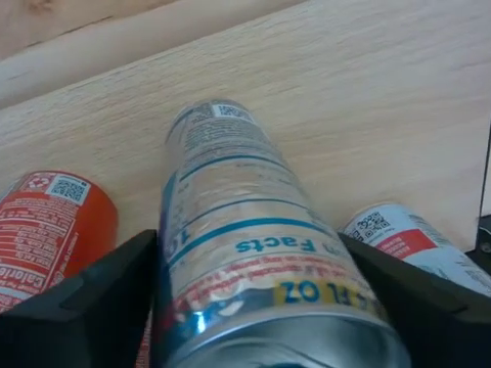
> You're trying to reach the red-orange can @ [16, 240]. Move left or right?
left
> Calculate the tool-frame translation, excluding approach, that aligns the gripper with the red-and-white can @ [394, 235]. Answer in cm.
9.1 right, 3.2 down
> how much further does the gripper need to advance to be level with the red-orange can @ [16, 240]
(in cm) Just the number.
1.1
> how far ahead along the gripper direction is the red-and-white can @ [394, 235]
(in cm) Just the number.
6.7
